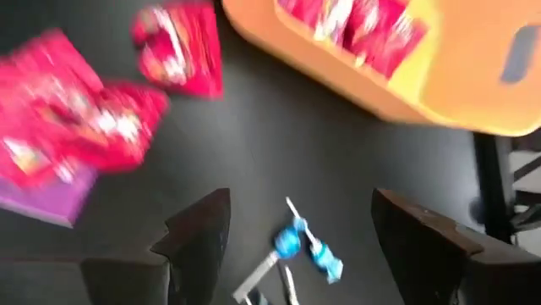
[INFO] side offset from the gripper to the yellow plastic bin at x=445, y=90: 16.7 centimeters to the right
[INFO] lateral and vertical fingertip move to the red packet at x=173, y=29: 8.3 centimeters to the left, 7.1 centimeters up
